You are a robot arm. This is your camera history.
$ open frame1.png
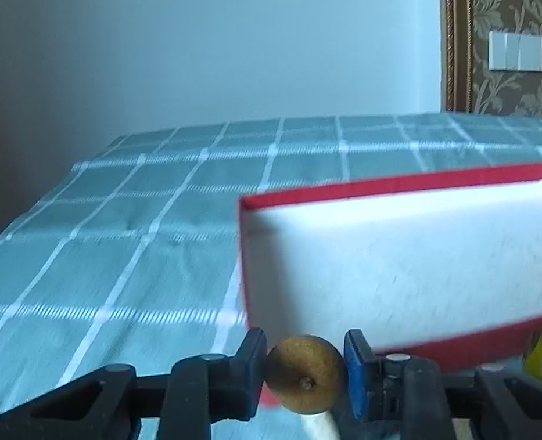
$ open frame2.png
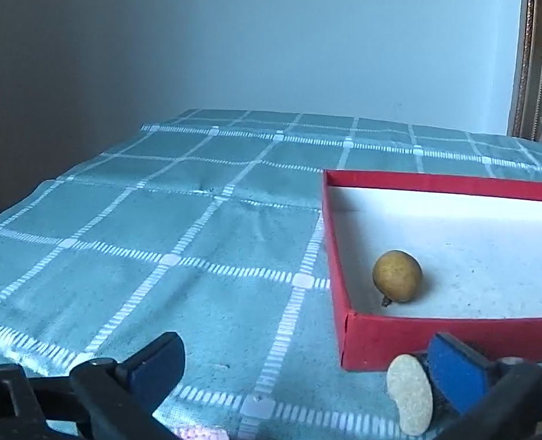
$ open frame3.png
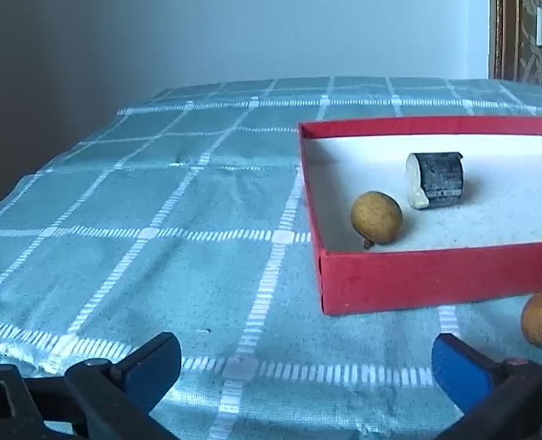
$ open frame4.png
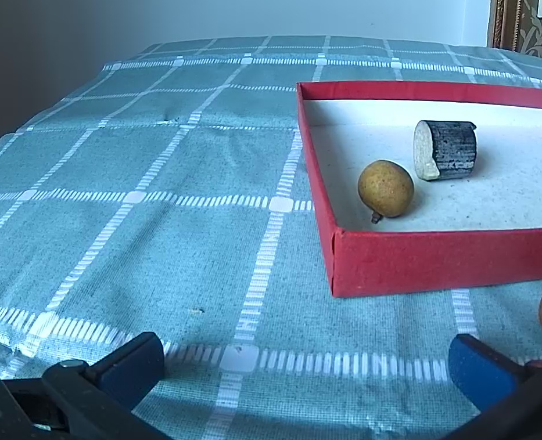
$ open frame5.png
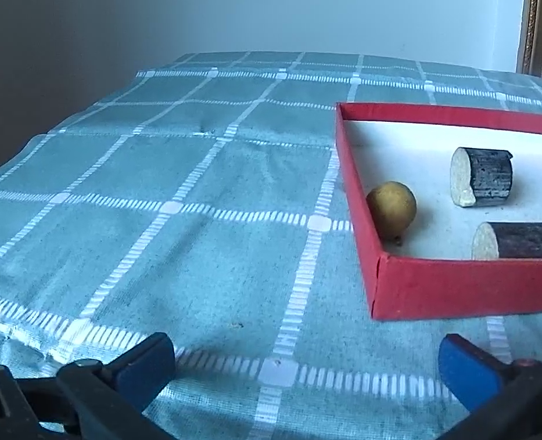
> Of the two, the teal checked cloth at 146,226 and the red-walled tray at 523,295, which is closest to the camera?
the red-walled tray
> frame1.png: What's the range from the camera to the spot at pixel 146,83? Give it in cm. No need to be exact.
80 cm
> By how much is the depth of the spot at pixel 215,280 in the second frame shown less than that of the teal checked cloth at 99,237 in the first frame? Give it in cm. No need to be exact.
12 cm
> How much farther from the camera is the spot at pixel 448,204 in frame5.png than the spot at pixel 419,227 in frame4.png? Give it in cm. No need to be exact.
4 cm
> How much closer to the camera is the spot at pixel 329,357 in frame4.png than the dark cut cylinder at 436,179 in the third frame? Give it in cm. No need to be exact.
9 cm
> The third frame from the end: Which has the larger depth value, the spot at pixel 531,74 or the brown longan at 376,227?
the spot at pixel 531,74
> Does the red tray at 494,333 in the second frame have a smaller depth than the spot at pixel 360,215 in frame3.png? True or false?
true
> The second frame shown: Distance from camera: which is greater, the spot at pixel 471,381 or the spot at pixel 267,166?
the spot at pixel 267,166
